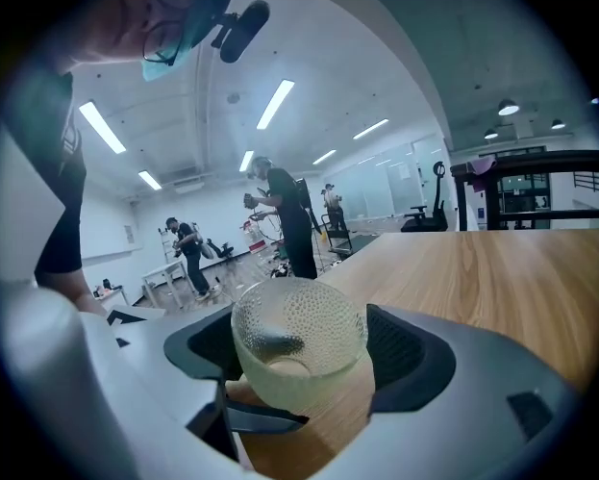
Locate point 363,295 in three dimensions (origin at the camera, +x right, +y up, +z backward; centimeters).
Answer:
(15.2, -13.3, -31.6)

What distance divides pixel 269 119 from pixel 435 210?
3.01 meters

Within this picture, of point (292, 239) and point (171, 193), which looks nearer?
point (292, 239)

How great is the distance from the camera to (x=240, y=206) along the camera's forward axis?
5418 millimetres

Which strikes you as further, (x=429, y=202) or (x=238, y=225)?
(x=238, y=225)

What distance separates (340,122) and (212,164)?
14.635 feet

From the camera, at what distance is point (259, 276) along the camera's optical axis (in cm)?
301.9

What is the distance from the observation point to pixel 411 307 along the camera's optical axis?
0.23 m

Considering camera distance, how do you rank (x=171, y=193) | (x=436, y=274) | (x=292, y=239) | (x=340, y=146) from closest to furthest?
(x=436, y=274), (x=292, y=239), (x=171, y=193), (x=340, y=146)

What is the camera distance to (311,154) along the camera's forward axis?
18.374 ft

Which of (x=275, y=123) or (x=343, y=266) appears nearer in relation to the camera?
(x=343, y=266)

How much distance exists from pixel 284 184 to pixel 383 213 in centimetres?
485.9

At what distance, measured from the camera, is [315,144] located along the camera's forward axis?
499.8 centimetres

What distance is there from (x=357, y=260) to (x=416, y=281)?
0.796 feet

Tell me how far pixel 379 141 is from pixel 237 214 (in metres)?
5.88

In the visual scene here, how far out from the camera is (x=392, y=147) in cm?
380.7

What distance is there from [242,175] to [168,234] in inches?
135.78

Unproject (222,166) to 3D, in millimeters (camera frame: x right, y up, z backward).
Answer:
(-2812, 2646, -4609)

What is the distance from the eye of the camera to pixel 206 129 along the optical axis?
2.52 m

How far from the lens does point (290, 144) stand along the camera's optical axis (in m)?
4.62

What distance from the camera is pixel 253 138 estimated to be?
3.70m

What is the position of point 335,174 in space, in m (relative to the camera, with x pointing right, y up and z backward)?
(1.530, 2.829, -5.841)

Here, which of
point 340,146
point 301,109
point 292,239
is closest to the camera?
point 292,239
